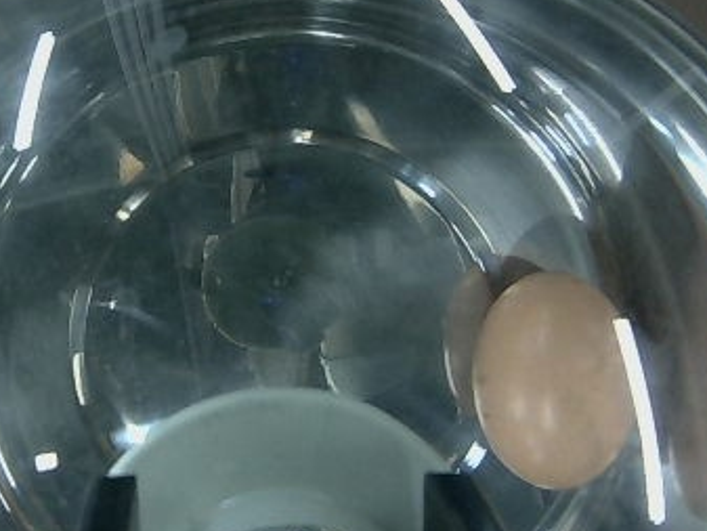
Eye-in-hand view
Query: Judging by the photo, is the lid more to the left or more to the right than the light-brown egg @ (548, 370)?
(A) left
(B) right
Result: (A) left
Query: Is the light-brown egg less broad than 97 millimeters?
(A) No
(B) Yes
Result: (B) Yes
Query: Relative to the photo, should the lid be pushed down or up so it arrives at the light-brown egg?
(A) up
(B) down
Result: (B) down
